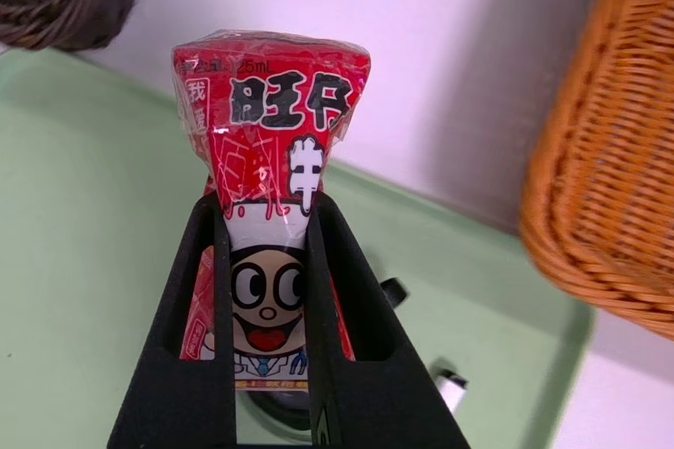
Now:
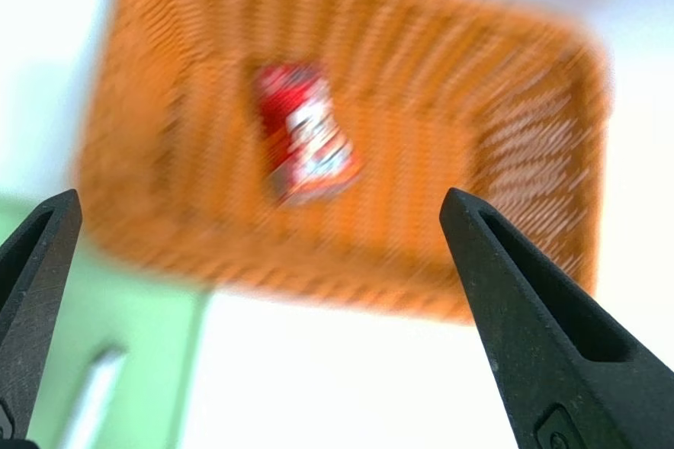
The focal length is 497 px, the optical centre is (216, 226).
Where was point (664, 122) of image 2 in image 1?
out of view
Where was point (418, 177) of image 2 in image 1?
out of view
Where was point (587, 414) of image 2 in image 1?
on the gripper
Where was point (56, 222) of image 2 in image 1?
on the gripper
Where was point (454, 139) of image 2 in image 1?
out of view
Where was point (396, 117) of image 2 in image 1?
out of view
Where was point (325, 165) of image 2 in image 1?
out of view
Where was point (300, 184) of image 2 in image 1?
out of view
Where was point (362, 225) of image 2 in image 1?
out of view
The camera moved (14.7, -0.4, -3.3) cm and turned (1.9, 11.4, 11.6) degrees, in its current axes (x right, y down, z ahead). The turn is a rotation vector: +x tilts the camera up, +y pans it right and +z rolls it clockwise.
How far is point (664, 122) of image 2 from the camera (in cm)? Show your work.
Same point in image 1: out of view, so can't triangulate
Depth by eye ≈ 40.3 cm
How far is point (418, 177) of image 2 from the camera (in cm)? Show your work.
Same point in image 1: out of view, so can't triangulate
Depth by eye ≈ 36.3 cm
